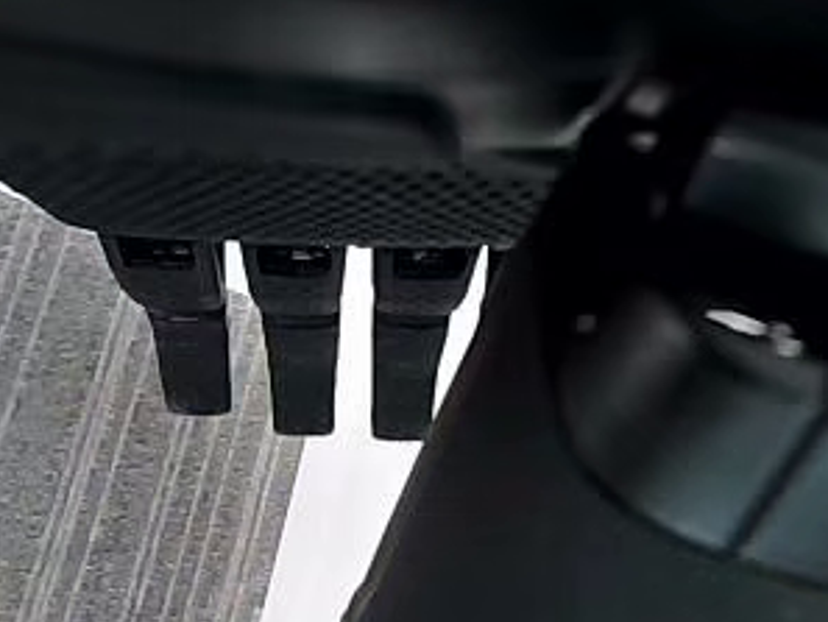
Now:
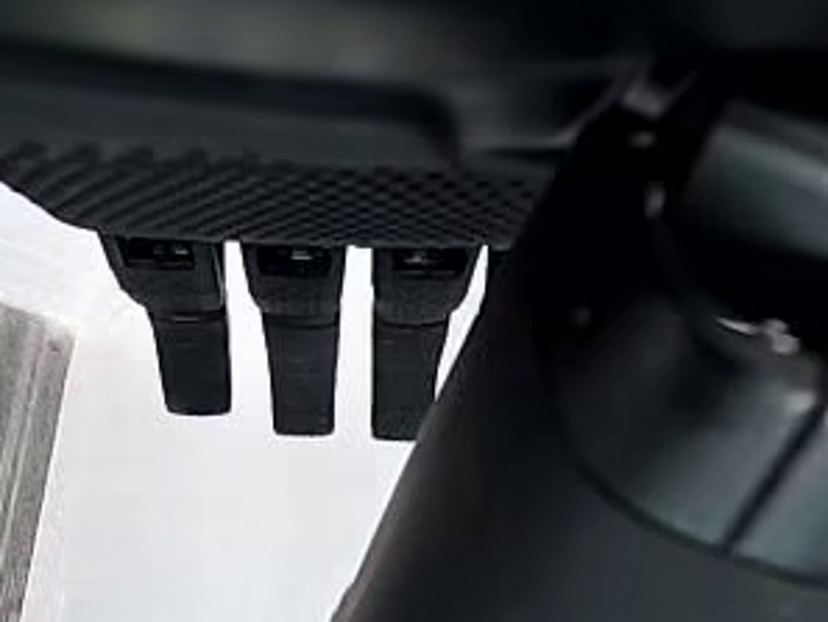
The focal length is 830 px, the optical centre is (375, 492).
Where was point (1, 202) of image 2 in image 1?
hidden
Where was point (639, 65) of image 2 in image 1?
on the gripper
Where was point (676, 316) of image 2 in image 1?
on the gripper
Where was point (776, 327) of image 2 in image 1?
on the gripper
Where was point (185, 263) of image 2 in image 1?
on the gripper
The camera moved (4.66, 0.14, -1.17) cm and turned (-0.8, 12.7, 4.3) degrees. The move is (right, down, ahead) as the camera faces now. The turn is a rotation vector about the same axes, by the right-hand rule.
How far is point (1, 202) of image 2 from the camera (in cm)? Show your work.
In image 1: hidden, so can't triangulate
Estimated depth ≈ 53.0 cm
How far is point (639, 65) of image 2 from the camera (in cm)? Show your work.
In image 1: it moves with the camera, so can't triangulate
Estimated depth ≈ 4.8 cm
